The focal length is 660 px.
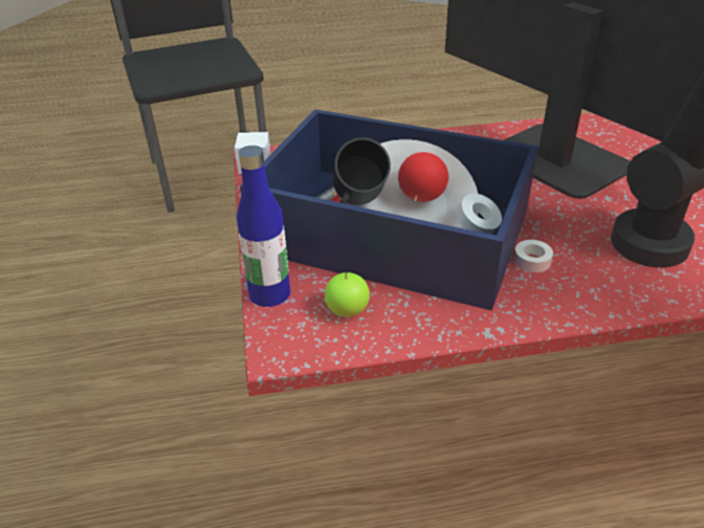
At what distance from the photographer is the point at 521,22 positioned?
114.9cm

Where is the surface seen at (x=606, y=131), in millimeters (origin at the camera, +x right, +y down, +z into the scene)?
(500, -261, 1295)

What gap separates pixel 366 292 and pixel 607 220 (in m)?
0.448

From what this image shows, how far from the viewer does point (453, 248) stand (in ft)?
2.846

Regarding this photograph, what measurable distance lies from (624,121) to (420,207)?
37.1 cm

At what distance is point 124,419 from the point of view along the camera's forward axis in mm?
1707

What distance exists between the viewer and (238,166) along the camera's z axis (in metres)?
1.188

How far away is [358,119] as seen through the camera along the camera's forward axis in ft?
3.606

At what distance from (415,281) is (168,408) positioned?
105.1cm

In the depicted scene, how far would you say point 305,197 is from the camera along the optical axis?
0.919m

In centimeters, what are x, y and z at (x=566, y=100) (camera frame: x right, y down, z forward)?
(36.1, -27.6, 110.8)

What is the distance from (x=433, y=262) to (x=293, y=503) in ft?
2.833

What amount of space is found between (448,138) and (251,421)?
972mm

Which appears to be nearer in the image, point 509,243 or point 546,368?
point 509,243

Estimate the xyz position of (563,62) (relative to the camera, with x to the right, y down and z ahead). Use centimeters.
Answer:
(34.8, -33.2, 108.2)

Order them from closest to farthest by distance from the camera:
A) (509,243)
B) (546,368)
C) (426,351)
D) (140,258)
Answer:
(426,351), (509,243), (546,368), (140,258)

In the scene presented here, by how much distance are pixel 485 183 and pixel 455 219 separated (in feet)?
0.400

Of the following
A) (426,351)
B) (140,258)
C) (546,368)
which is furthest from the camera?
(140,258)

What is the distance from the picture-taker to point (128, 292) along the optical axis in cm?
209.3

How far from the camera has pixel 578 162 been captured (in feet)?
3.890

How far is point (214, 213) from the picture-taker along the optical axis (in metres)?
2.428

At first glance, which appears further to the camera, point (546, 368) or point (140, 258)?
point (140, 258)

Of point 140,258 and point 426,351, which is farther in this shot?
point 140,258
